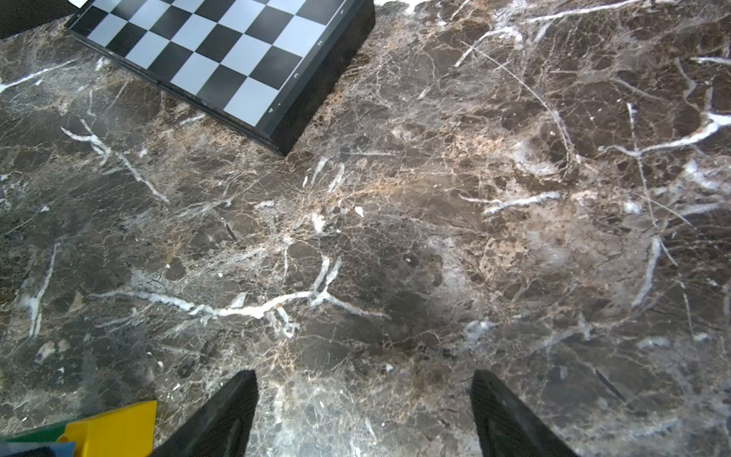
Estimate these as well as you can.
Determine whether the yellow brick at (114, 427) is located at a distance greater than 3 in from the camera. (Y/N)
Y
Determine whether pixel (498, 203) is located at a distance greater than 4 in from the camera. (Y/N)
Y
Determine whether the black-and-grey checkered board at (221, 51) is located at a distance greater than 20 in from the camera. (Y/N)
N
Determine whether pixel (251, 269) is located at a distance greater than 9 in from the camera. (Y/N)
N
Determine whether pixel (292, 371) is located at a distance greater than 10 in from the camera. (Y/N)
N
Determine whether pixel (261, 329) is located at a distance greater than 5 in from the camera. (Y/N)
Y
